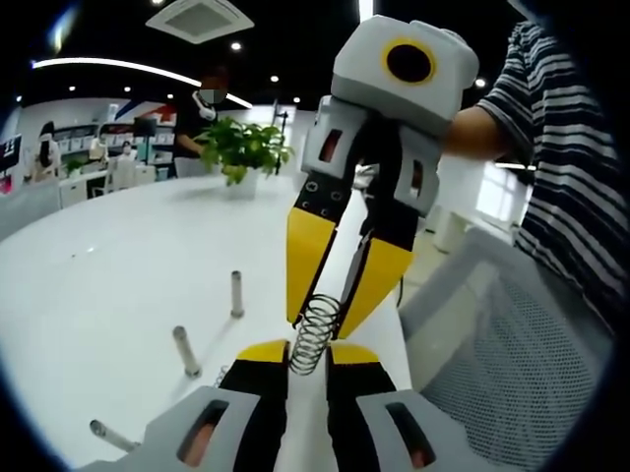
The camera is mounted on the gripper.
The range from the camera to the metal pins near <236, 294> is 21.5 centimeters.
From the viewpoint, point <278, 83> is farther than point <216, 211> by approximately 299.0 centimeters.
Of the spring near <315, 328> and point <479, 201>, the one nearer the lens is the spring near <315, 328>.
